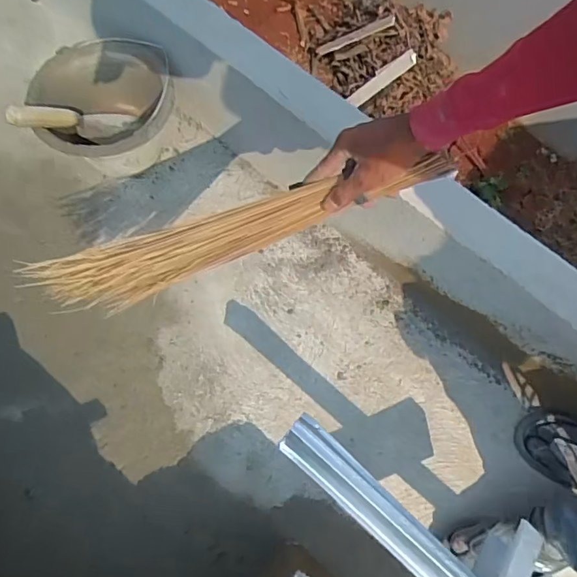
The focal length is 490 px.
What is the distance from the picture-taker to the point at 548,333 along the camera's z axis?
76.3 cm

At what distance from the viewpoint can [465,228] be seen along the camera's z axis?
761mm

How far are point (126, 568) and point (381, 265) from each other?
68.5 cm

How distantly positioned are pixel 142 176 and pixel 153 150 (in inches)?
2.48

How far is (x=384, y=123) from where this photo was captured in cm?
52.4

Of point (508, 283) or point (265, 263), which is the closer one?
point (508, 283)

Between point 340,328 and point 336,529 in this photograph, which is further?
point 340,328

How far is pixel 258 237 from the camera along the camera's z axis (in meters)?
0.63

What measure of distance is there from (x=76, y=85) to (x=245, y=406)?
2.318 feet

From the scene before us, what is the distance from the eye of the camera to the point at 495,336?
94.7 centimetres

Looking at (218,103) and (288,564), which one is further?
(218,103)

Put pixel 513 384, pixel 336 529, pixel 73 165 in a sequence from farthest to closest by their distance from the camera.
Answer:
1. pixel 73 165
2. pixel 513 384
3. pixel 336 529

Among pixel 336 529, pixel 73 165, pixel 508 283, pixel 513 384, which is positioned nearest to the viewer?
pixel 508 283

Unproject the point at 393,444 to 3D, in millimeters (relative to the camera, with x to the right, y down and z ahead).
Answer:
(187, 276, 876)

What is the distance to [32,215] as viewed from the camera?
3.218ft

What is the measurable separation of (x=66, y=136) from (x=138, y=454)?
622 millimetres

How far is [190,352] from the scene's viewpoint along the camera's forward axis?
3.020 ft

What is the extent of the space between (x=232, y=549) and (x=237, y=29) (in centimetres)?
88.7

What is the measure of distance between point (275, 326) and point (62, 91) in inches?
24.70

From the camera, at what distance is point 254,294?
962mm

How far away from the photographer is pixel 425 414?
89.7 cm

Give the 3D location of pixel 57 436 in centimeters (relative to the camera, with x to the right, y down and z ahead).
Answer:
(-39.6, 25.5, 84.5)

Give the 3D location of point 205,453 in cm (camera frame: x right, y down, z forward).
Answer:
(-14.5, 28.7, 85.6)
